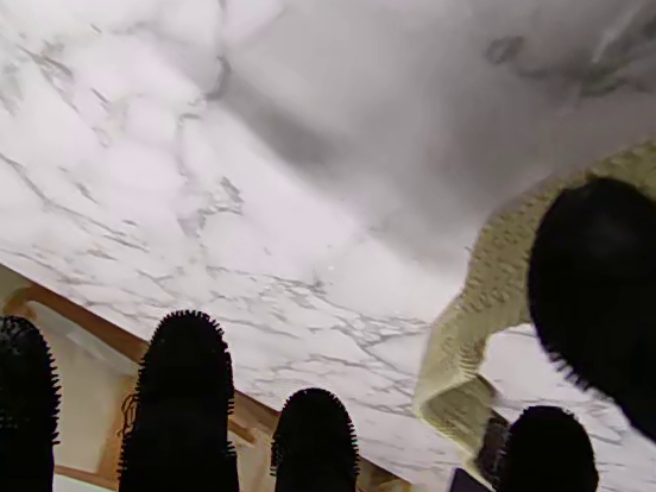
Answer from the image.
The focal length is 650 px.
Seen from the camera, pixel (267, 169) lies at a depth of 18.8 cm.
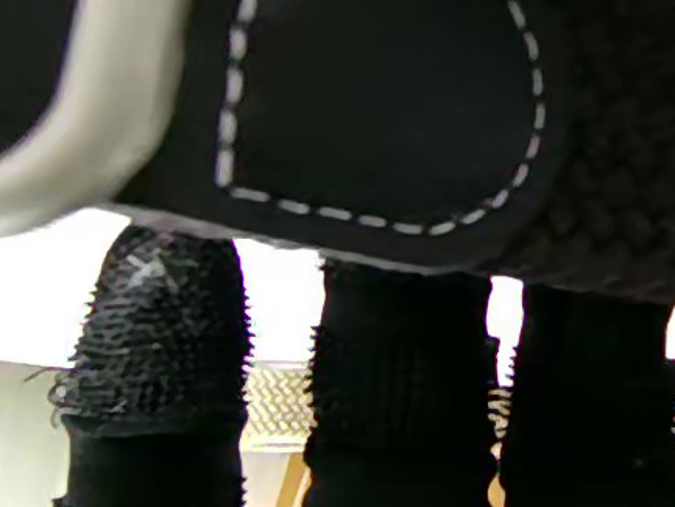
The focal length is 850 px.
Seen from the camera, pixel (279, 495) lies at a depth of 58.6 cm.
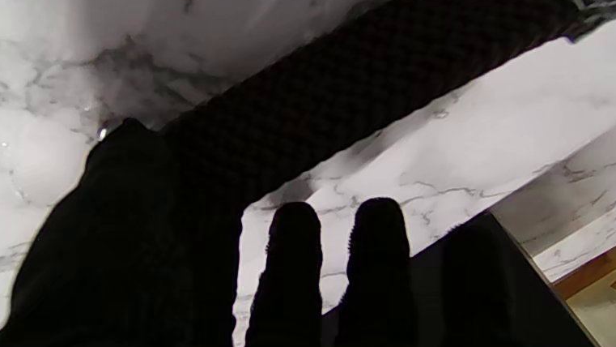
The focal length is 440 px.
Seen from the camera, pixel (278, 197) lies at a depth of 16.6 cm.
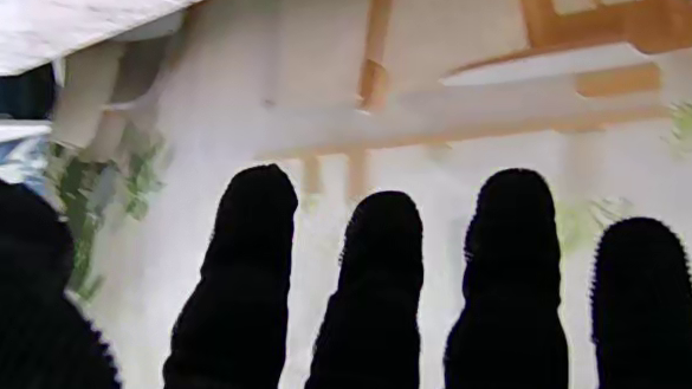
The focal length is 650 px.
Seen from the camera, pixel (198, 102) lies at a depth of 77.7 cm.
